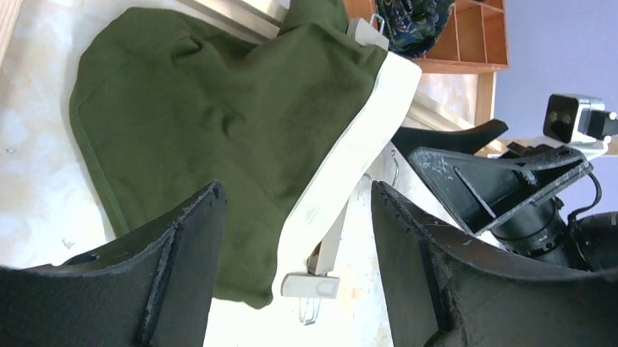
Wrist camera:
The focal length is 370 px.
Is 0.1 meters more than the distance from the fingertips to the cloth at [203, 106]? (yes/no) No.
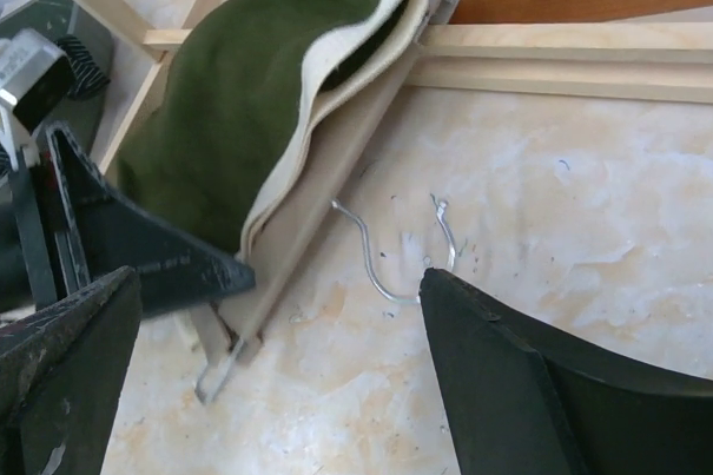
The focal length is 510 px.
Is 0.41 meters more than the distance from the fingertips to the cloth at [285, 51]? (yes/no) Yes.
